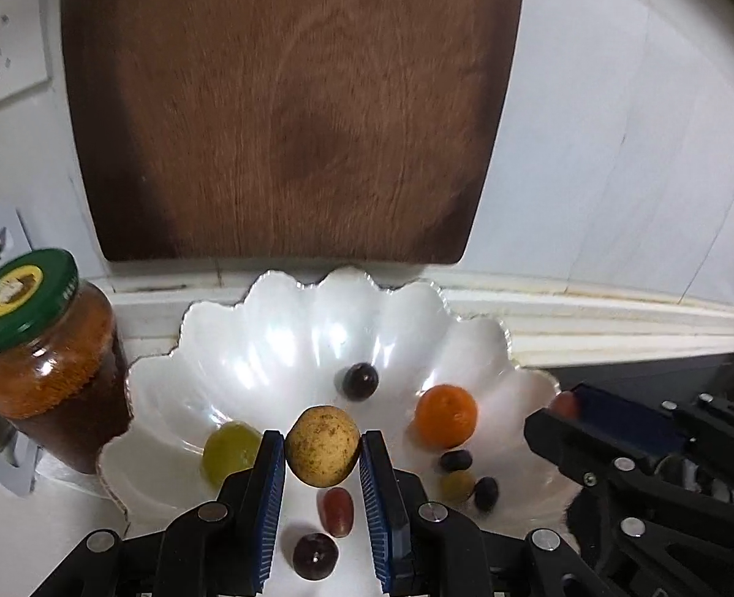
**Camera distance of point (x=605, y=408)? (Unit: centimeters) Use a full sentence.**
Point (x=605, y=408) is at a depth of 13 cm.

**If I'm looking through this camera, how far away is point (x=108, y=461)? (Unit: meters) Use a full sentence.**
Seen from the camera, point (x=108, y=461) lies at a depth of 0.15 m.

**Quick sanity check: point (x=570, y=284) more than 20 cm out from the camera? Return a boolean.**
True

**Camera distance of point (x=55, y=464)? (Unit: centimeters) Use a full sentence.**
The range from the camera to point (x=55, y=464) is 19 cm.

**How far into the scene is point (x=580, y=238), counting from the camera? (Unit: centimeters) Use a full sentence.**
From where the picture was taken, point (x=580, y=238) is about 32 cm away.

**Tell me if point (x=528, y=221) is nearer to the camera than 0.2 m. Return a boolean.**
False

